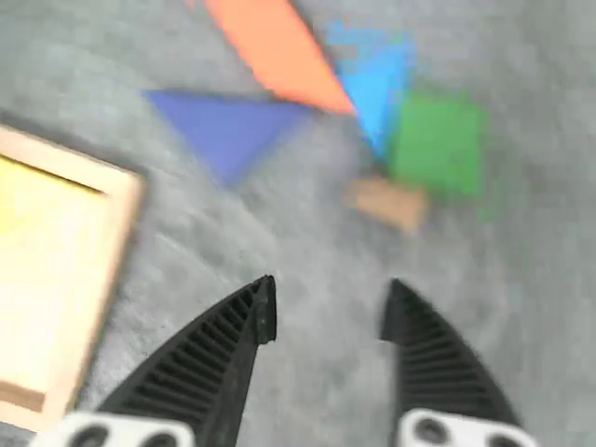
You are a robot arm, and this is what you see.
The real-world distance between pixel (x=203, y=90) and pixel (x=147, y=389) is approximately 0.13m.
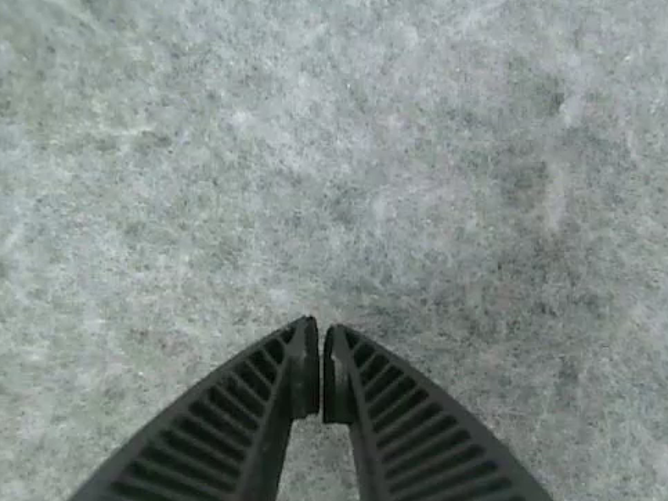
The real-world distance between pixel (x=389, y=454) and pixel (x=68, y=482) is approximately 0.09m.
